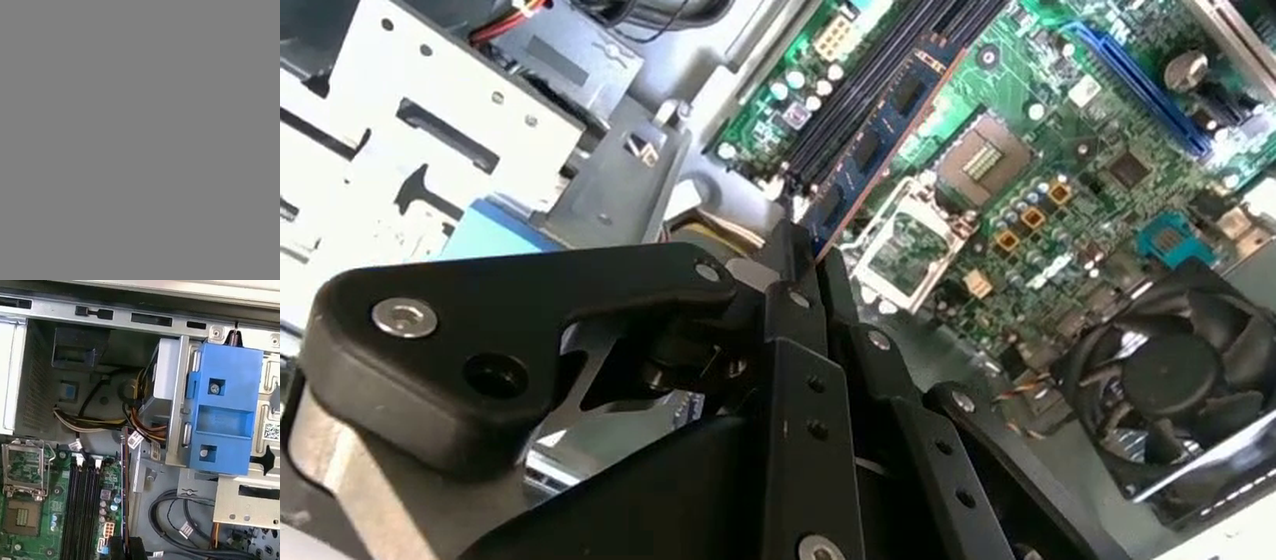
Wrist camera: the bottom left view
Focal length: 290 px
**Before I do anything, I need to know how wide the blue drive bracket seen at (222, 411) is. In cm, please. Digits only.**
4.2

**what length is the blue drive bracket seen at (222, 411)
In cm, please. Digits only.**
8.2

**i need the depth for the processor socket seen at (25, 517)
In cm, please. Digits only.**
34.1

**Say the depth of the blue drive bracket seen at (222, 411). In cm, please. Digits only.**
19.0

